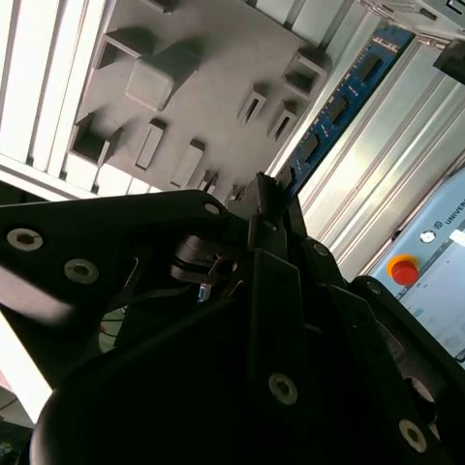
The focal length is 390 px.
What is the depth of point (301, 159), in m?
0.152
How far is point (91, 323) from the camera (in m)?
0.074
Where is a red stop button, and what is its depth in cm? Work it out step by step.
Location: (404, 271)
Edges: (399, 262), (410, 284)
Span in pixels = sqrt((410 - 399)**2 + (284 - 262)**2) = 25 px
True span ~ 3.0 cm
Distance from the camera = focal length * true span / span in pixels = 390 * 3.0 / 25 = 46.8 cm
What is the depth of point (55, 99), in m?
0.409
